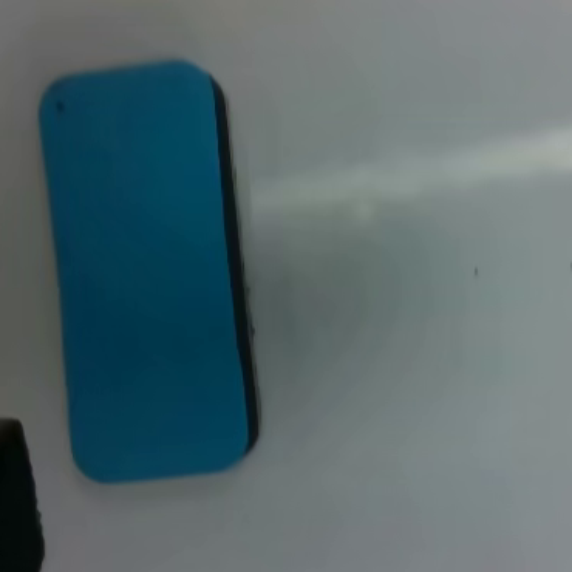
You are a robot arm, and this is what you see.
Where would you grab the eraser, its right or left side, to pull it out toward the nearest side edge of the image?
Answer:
Left.
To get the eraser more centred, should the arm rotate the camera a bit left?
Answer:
Yes.
